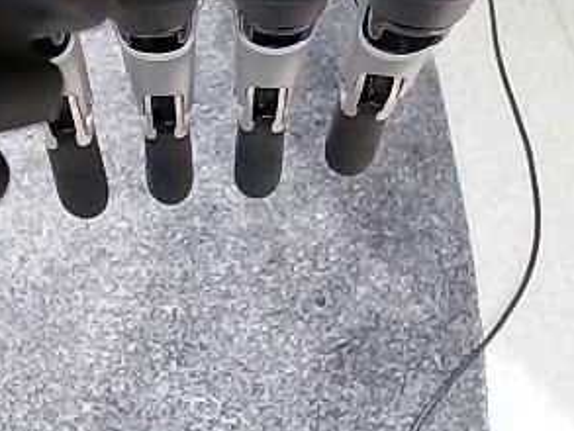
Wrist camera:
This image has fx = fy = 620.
Query: Looking at this photo, what's the depth of the surface at <26, 302>? (in m)
Result: 0.542
Query: Tell which is farther away: the surface at <261, 290> or the surface at <359, 63>.
Result: surface at <261, 290>
Query: Is the surface at <369, 208> nearer than 0.5 meters to the camera or not? Yes or no?
Result: No
Query: what is distance between the surface at <202, 337> and the surface at <359, 63>
(in m)
Result: 0.414
Query: What's the distance to the surface at <202, 337> from the camera position? (in m)
Result: 0.548
